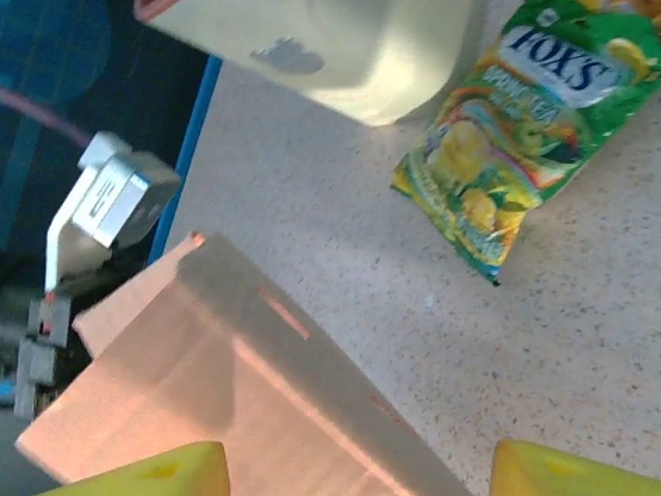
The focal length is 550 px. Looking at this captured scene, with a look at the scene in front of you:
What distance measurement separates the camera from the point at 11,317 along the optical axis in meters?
0.275

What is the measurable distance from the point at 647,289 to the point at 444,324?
131mm

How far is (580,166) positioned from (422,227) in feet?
0.433

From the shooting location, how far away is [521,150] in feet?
1.012

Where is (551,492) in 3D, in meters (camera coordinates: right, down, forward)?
(0.028, 0.031, 0.068)

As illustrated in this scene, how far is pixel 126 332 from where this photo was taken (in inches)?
4.00

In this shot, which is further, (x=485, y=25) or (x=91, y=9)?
(x=91, y=9)

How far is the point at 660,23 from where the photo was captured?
0.920ft

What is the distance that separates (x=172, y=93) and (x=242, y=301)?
72.6 centimetres

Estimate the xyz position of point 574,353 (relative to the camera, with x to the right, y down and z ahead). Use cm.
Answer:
(13.6, 5.9, 29.8)

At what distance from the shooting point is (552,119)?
303mm

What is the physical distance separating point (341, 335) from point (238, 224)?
21.5 cm

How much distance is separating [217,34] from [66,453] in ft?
0.968

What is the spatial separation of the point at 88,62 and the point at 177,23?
0.423 metres

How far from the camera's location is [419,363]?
37.7 cm

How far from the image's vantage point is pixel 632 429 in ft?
0.877

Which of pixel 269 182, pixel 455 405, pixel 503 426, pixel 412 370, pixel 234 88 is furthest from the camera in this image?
pixel 234 88

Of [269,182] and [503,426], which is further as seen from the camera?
[269,182]

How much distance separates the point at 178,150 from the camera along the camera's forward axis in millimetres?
795

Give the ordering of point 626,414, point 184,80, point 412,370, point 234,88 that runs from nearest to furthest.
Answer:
1. point 626,414
2. point 412,370
3. point 234,88
4. point 184,80

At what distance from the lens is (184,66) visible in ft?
2.535

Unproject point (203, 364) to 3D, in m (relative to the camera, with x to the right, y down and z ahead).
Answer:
(-0.023, 0.021, 0.101)
